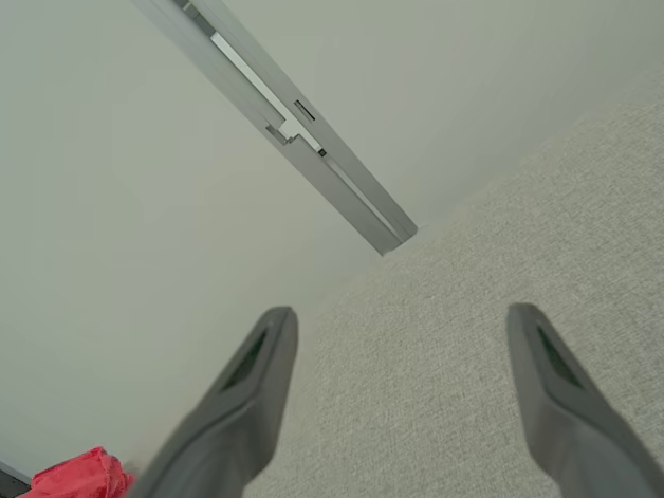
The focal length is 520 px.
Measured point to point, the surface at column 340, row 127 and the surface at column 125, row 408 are 70.9 cm apart.
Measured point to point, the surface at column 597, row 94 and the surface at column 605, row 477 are 71.8 cm apart.
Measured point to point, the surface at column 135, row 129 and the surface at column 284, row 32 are 25.7 cm apart.
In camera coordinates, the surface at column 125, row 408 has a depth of 104.8 cm.
